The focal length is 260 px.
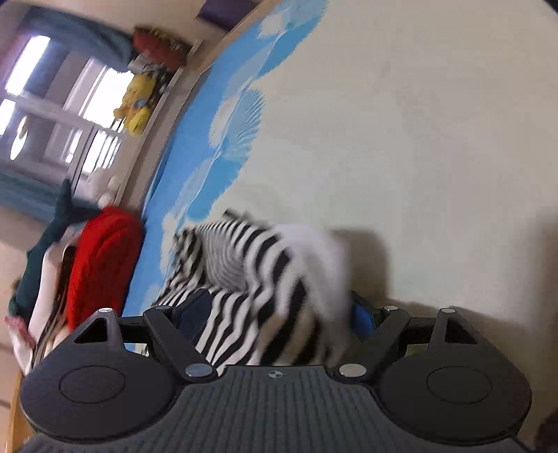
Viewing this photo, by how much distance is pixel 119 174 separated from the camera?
124.2 cm

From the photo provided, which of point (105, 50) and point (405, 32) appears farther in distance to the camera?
point (105, 50)

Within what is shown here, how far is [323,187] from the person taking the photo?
0.210 meters

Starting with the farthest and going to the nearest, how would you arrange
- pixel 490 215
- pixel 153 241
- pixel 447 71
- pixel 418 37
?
1. pixel 153 241
2. pixel 418 37
3. pixel 447 71
4. pixel 490 215

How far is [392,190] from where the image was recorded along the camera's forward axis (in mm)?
156

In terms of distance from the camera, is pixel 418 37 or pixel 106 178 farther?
pixel 106 178

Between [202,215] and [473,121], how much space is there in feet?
1.276

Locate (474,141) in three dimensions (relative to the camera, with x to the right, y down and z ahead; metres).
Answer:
(0.115, -0.054, 0.114)

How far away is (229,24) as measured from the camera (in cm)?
88.8

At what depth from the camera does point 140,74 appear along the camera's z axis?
111.8 centimetres

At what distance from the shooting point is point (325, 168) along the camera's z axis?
215 millimetres

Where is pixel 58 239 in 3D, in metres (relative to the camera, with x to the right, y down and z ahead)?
(-0.948, 0.023, 0.862)

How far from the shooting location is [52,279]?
78.4 centimetres

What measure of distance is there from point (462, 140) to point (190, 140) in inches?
28.99

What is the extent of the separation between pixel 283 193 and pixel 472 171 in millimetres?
173

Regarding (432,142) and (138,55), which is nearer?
(432,142)

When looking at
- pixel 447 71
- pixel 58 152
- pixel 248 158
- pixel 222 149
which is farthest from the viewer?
pixel 58 152

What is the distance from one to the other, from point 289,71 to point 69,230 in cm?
110.8

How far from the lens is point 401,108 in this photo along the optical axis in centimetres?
16.4

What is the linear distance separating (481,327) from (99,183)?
1542mm

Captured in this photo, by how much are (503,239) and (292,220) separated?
0.168m

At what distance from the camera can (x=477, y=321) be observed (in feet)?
0.303

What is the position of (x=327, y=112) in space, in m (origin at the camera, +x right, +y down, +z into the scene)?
(0.051, -0.118, 0.235)
